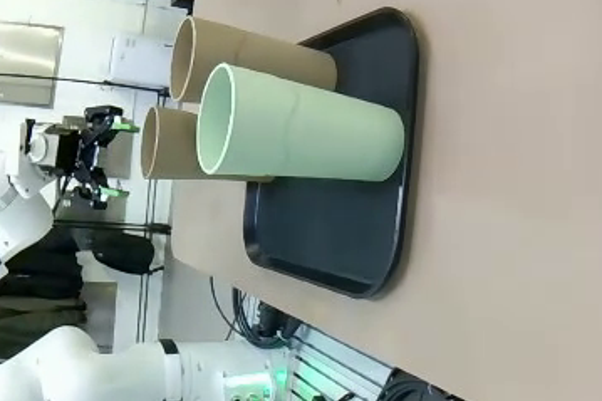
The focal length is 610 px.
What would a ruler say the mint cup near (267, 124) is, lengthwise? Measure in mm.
173 millimeters end to end.
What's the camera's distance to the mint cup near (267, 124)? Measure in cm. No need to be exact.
43 centimeters from the camera.
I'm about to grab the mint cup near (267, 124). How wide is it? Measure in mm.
Probably around 74 millimeters.
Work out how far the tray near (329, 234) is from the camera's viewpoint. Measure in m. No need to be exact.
I'd estimate 0.61 meters.
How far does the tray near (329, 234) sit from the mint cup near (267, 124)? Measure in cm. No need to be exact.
Approximately 20 centimeters.
